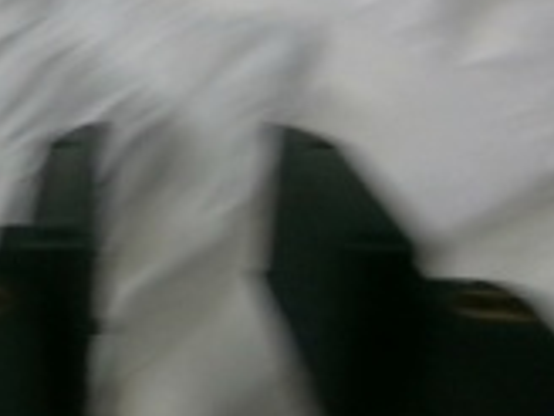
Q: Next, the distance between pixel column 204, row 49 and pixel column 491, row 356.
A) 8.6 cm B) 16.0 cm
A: B
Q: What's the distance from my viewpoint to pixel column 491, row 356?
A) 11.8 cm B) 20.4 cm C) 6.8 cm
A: C
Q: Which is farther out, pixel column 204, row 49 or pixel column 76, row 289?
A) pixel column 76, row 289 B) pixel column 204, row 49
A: B
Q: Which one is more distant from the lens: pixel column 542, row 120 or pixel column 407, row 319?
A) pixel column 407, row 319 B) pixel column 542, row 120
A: B
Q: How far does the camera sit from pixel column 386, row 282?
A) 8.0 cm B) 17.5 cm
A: A
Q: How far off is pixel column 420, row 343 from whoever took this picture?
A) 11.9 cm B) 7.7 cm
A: B
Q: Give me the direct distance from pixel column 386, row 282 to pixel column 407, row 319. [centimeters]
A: 0.5 cm
